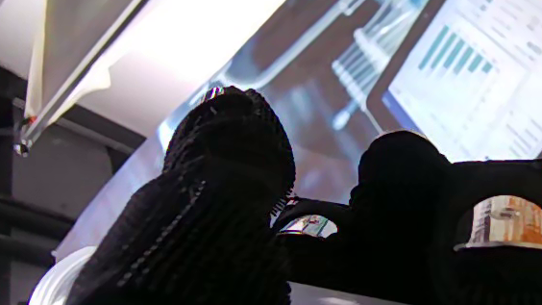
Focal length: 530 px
How far apart are the surface at [171, 31] and the surface at [392, 27] in real space, point to point? Report lengths in mm.
Answer:
~836mm.
How far does the surface at [527, 97] lie from the point of view of this shot? Report lengths in mm.
Answer:
~692mm.
I need to know which of the surface at [171, 31] and the surface at [78, 25] is farther from the camera.
Answer:
The surface at [78, 25].
Work out how far the surface at [392, 27] is from the camera's viewpoint. Report lengths in mm.
Answer:
~936mm.
Say how far the surface at [486, 9] is from the surface at [394, 27]. Report lengths in mm.
Answer:
~173mm.
How far is the surface at [486, 9] from where the picture was taken? Report lengths in mm.
Answer:
~808mm.
Depth reading at the surface at [394, 27]? Report lengths in mm.
Answer:
~932mm.
